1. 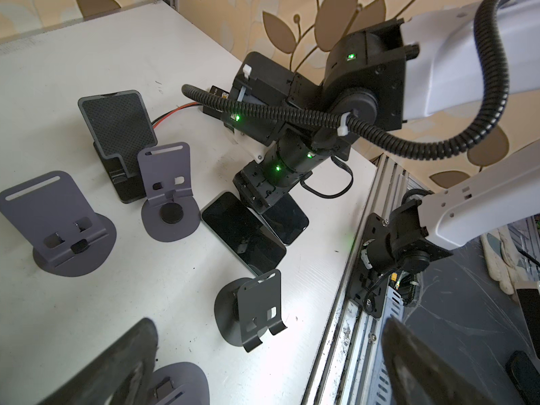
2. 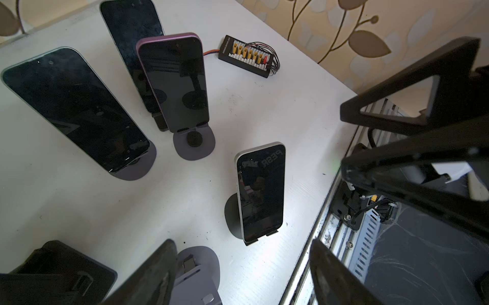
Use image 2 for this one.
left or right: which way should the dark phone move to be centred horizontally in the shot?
right
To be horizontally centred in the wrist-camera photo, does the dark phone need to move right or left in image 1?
left
